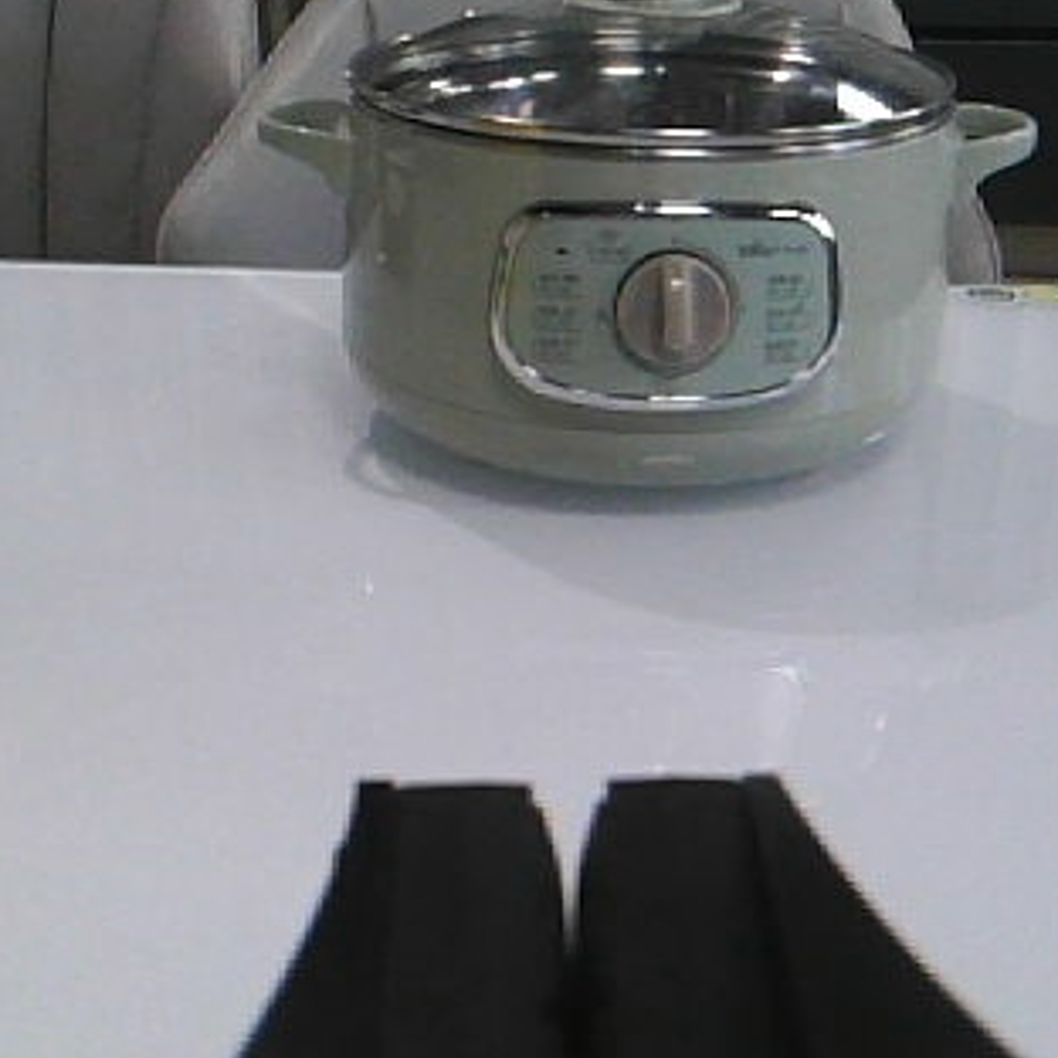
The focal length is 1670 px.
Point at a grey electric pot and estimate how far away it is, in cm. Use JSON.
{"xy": [649, 211], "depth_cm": 56.2}
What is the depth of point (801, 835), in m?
0.110
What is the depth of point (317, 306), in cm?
83.5
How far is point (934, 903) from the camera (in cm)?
41.7
